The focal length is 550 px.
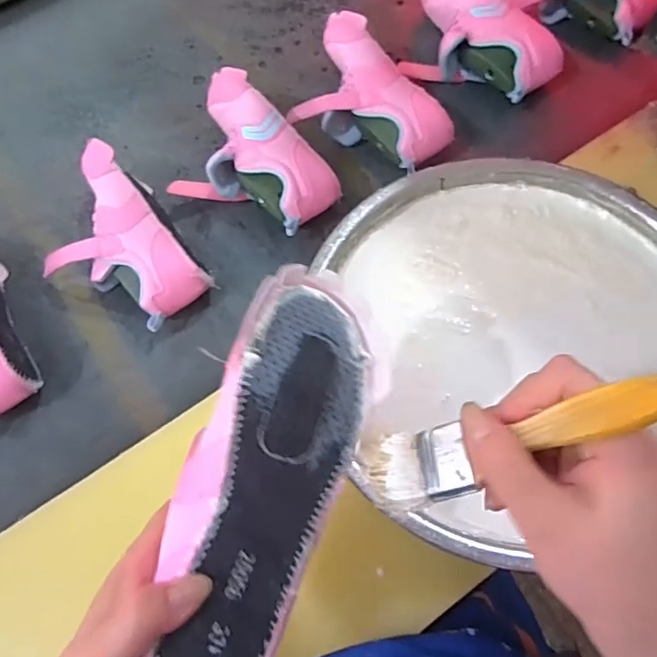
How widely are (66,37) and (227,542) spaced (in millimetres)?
870

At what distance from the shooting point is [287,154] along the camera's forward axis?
0.611m

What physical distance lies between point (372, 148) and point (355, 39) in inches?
5.22

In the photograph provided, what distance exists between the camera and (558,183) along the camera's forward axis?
49.8 centimetres

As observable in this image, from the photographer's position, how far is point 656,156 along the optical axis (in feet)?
1.994

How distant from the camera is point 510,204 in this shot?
0.503m

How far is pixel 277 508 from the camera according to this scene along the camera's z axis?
28.3cm

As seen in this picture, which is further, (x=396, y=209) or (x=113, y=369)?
(x=113, y=369)

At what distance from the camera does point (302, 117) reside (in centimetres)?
67.7

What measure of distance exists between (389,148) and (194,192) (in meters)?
0.240

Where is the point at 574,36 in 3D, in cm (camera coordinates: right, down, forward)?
(35.5, -42.1, 79.1)

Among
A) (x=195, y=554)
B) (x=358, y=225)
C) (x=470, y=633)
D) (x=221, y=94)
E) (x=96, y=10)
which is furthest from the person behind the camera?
(x=96, y=10)

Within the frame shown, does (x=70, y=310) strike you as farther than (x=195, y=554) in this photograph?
Yes

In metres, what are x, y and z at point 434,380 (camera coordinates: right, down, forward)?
(0.085, 0.041, 0.438)

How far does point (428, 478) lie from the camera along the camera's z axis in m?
0.273

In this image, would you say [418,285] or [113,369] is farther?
[113,369]

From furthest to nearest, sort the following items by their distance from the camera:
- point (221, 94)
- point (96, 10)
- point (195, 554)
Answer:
1. point (96, 10)
2. point (221, 94)
3. point (195, 554)

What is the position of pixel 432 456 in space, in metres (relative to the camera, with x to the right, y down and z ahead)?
(0.052, 0.064, 0.273)

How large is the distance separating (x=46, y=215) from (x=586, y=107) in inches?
28.39

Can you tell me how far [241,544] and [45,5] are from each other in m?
0.966

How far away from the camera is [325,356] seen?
311 mm

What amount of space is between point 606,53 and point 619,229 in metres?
0.433

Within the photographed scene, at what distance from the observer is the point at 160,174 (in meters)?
0.714
